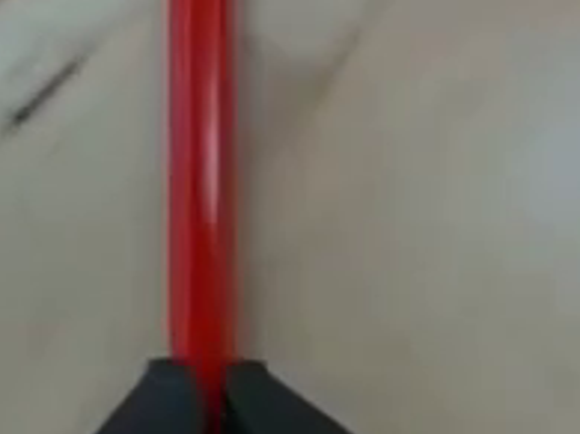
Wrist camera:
Operator: What distance is the spot at pixel (471, 355) from the camera at? Round it. Tell me briefly.
Robot: Close to 11 cm.
Operator: From the camera, how far is the spot at pixel (215, 432)? Round it. Tell me briefly.
Robot: 9 cm from the camera.
Operator: Distance of the spot at pixel (450, 108) relative to the spot at pixel (215, 432)? Round it. Tell me briefly.
Robot: That's roughly 5 cm.
Operator: The spot at pixel (450, 108): less than 18 cm from camera?
Robot: yes
Operator: Compute the depth of the spot at pixel (328, 108) in camera coordinates. Round it. Tell me briefly.
Robot: The camera is 11 cm from the spot at pixel (328, 108).
Operator: how far away is the spot at pixel (197, 63) from the camera in this shot
Round it. Tell me briefly.
Robot: Approximately 11 cm.
Operator: Camera-to-spot at pixel (343, 194) range? Round it. Tell me briefly.
Robot: Depth: 11 cm.
